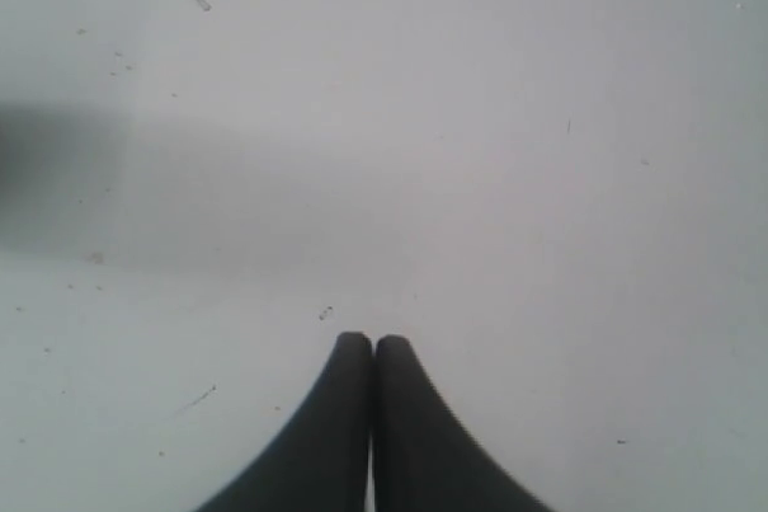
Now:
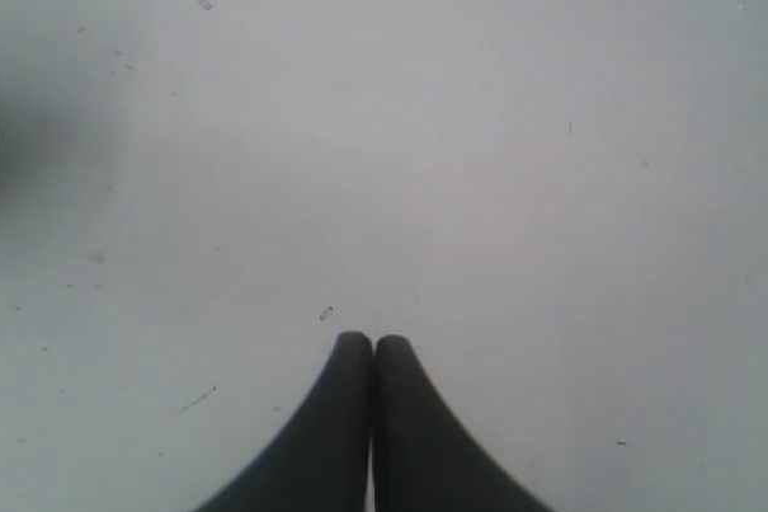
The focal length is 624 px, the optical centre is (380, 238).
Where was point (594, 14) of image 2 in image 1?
[593, 14]
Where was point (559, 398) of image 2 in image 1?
[557, 397]
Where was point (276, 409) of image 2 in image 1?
[275, 409]
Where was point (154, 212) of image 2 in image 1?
[153, 213]
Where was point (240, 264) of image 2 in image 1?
[239, 265]
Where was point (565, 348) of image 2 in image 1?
[564, 348]
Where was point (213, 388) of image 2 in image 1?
[213, 388]
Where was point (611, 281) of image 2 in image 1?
[609, 281]
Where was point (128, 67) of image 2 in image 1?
[127, 68]
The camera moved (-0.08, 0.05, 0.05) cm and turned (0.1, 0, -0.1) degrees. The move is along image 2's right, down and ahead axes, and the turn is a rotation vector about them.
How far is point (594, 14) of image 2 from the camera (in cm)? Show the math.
Match in image 1: (593, 14)
Lens distortion: small
Without the rotation = (593, 14) rotated by (-0.1, 0, 0.1) degrees = (593, 16)
Shift in y = 16 − 14 = 2 px, too small to triangulate
Estimated depth ≈ 38.7 cm
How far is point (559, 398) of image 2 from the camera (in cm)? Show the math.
Match in image 1: (557, 397)
Lens distortion: small
Without the rotation = (557, 397) rotated by (-0.1, 0, 0.1) degrees = (557, 398)
Shift in x = 557 − 559 = -2 px, too small to triangulate
Estimated depth ≈ 29.9 cm
